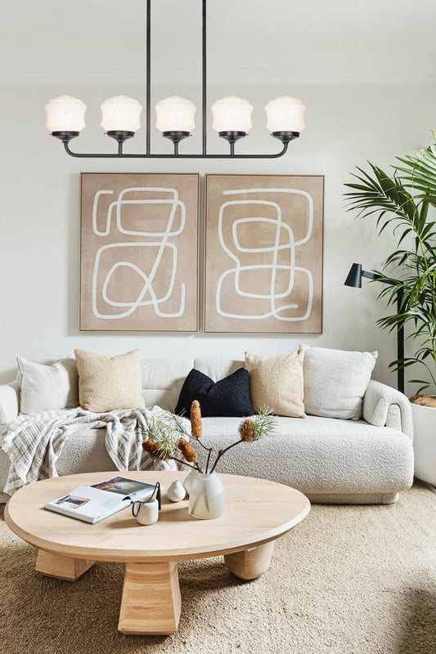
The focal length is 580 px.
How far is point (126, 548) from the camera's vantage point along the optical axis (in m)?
1.82

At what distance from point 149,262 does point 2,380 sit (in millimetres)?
1353

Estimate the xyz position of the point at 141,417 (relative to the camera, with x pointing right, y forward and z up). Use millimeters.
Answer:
(-431, 3277, -507)

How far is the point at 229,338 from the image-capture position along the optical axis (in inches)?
163

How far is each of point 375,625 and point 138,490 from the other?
0.99 m

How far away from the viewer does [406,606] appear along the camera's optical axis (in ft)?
7.13

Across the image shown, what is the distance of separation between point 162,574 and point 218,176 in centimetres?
283

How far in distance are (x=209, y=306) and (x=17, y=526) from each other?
7.64 ft

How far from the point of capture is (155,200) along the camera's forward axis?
161 inches

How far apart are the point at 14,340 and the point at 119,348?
0.74 metres

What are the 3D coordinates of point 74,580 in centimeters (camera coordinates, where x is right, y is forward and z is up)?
(-57, 230, -100)

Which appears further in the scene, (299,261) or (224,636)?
(299,261)

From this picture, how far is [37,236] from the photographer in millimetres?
4125

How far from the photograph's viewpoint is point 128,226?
4086 millimetres

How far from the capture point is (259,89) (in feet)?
13.4

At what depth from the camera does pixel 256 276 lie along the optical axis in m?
4.10

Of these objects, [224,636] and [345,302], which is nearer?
[224,636]

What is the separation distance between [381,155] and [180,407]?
7.37ft

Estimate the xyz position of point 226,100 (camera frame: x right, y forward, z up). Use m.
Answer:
(0.04, 2.51, 0.97)

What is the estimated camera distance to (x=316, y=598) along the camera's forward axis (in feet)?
7.23

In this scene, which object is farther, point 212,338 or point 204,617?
point 212,338

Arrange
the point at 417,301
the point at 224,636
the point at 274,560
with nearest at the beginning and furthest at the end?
1. the point at 224,636
2. the point at 274,560
3. the point at 417,301

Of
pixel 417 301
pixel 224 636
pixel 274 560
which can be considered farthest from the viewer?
pixel 417 301
